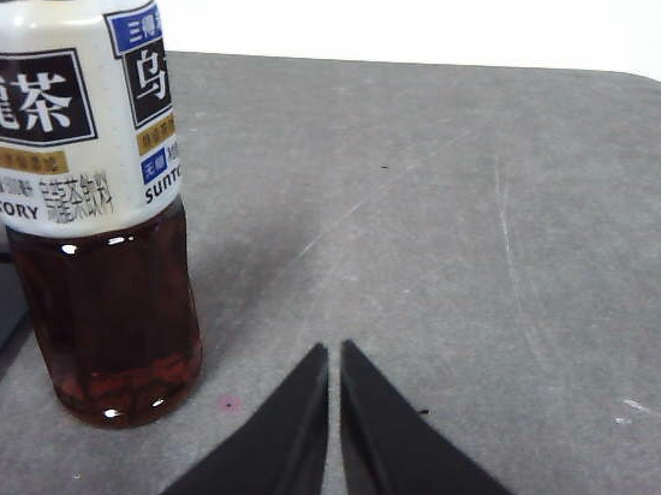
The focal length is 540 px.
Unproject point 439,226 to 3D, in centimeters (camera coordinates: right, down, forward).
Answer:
(7.6, -1.5, 37.6)

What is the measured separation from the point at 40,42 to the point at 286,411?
12.1 centimetres

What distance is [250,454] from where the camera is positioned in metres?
0.078

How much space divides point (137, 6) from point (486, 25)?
585 mm

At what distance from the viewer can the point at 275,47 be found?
0.659 meters

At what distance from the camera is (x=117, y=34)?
0.506ft

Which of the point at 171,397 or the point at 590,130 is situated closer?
the point at 171,397

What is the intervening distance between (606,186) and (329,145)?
228 millimetres

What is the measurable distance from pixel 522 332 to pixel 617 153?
28.0 cm

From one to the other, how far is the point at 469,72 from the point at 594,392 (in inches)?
19.24

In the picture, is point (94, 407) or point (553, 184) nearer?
point (94, 407)

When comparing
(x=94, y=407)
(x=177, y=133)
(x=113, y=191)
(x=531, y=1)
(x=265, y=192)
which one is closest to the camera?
(x=113, y=191)

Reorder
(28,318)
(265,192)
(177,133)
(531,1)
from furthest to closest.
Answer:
1. (531,1)
2. (177,133)
3. (265,192)
4. (28,318)

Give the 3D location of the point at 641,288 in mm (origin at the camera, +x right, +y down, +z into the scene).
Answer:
(189, 25, 333)

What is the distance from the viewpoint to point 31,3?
0.468 ft

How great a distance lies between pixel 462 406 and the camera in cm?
25.4

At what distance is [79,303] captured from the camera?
19.5cm

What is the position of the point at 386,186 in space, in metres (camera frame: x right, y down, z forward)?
(0.043, -0.047, 0.416)

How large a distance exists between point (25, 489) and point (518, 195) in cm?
35.9

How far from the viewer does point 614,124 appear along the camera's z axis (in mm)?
547

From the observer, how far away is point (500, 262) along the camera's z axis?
1.134 ft

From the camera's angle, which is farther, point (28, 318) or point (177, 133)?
point (177, 133)

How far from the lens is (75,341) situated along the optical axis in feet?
0.675
